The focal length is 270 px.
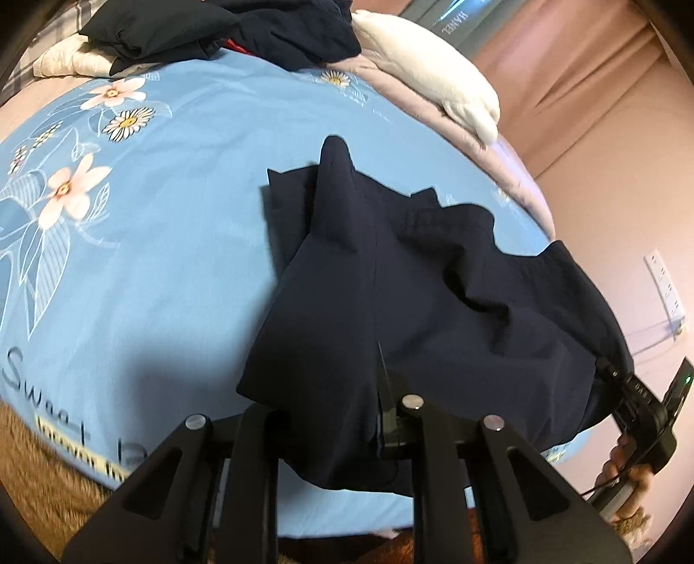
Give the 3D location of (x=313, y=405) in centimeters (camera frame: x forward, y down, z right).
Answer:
(8.1, 4.0, -1.1)

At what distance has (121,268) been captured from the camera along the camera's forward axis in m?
0.128

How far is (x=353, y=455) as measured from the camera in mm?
75

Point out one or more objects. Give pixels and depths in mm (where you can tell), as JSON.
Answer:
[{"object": "white pillow", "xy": [433, 78], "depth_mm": 521}, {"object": "dark navy garment", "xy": [390, 277]}, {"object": "blue flowered bedsheet", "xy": [174, 216], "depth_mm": 166}]

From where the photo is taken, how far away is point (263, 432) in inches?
2.52

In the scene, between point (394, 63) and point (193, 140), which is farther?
point (394, 63)

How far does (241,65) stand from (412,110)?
454mm

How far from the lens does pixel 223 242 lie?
179 mm

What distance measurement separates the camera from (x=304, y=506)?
4.66 inches

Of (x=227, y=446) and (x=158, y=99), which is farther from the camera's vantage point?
(x=158, y=99)

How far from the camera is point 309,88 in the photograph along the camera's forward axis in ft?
1.320

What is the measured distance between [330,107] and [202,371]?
1.466 ft

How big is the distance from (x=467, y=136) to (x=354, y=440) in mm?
821

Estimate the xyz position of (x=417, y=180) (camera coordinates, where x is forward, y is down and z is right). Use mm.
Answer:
(399, -167, 113)

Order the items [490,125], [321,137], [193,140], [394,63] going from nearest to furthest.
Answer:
[193,140]
[321,137]
[394,63]
[490,125]

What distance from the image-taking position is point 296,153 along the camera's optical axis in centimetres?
27.6

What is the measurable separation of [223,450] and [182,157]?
0.244 metres

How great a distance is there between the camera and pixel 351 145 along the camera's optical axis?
1.146ft
